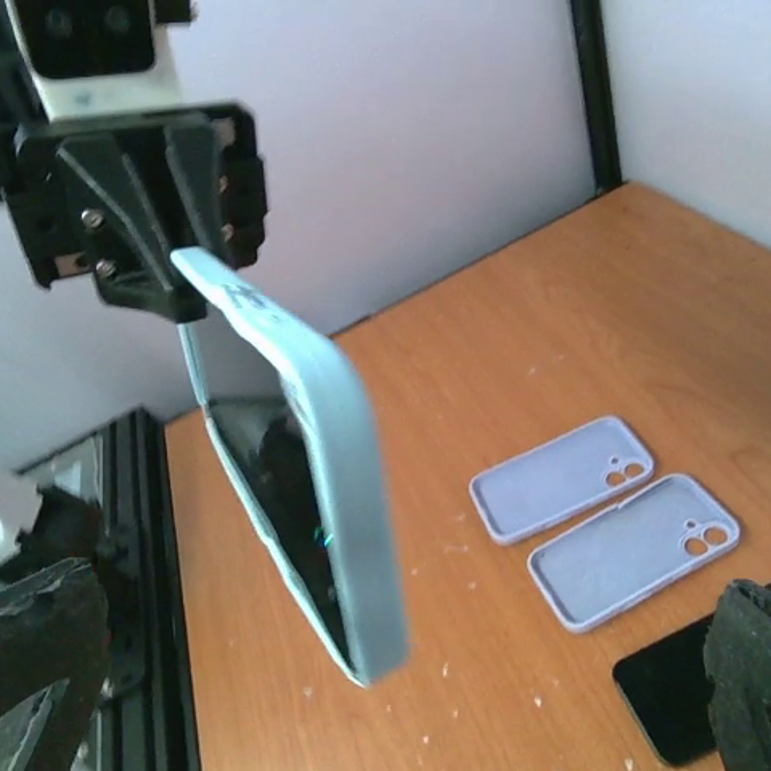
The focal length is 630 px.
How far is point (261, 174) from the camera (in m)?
0.284
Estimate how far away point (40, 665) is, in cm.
7.9
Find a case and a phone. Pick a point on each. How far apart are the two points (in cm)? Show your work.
Case: pixel (670, 529), depth ~ 49.0 cm
Phone: pixel (664, 683), depth ~ 41.5 cm
Offset in the image plane ~ 9.3 cm
Depth offset = 49.0 - 41.5 = 7.5 cm
Straight-line distance = sqrt(offset in the image plane**2 + depth offset**2) = sqrt(9.3**2 + 7.5**2) = 11.9 cm
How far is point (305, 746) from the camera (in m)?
0.471
